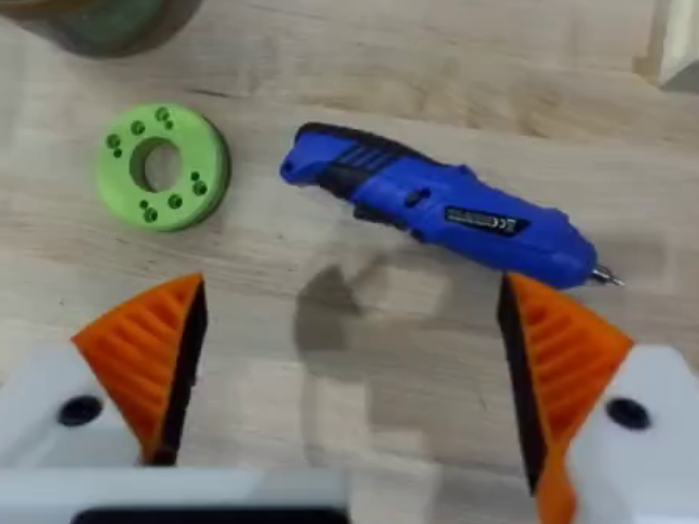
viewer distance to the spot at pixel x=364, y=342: 389 mm
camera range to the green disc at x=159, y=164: 400 mm
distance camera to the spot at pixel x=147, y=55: 407 mm
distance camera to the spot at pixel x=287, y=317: 394 mm
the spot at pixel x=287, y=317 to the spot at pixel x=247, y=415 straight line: 74 mm
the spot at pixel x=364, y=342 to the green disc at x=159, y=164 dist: 190 mm
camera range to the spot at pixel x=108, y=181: 385 mm
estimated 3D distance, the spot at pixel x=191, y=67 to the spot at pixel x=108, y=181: 100 mm
